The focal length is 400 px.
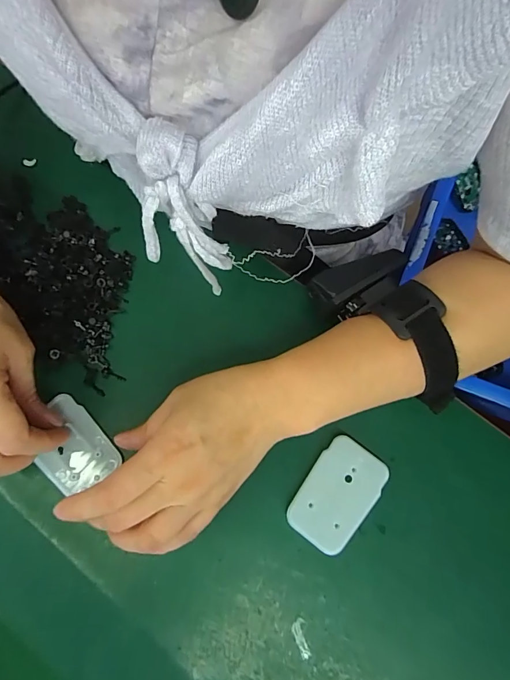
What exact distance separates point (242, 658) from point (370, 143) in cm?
28.9

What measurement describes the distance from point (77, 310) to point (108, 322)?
0.024 meters

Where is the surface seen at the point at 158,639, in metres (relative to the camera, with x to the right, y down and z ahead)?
(-0.060, 0.185, 0.246)

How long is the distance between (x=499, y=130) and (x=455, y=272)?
0.080 m

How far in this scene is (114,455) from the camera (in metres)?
0.271

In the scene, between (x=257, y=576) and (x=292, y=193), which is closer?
(x=292, y=193)

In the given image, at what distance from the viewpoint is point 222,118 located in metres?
0.174

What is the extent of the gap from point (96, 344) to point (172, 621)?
0.621 ft

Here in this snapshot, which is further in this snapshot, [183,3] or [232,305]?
[232,305]

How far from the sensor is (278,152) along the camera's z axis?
166 mm

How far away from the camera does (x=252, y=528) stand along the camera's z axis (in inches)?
10.41

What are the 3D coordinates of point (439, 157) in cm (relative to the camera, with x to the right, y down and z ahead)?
(9.3, -9.2, 20.1)

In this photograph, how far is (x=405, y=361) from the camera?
0.771ft

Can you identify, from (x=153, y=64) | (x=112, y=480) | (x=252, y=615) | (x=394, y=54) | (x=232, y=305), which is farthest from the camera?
(x=232, y=305)

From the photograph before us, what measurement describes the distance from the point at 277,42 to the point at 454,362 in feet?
0.618

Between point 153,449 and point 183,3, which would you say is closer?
point 183,3

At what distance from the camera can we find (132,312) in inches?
12.11

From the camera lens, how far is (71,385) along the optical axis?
0.944 feet

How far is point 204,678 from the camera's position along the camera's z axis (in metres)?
0.239

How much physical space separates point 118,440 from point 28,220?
19.3 centimetres

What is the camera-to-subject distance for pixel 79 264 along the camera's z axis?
0.981ft

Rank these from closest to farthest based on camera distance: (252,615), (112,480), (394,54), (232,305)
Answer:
(394,54) → (112,480) → (252,615) → (232,305)

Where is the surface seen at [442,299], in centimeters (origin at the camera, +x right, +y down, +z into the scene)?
(11.3, -2.4, 23.9)
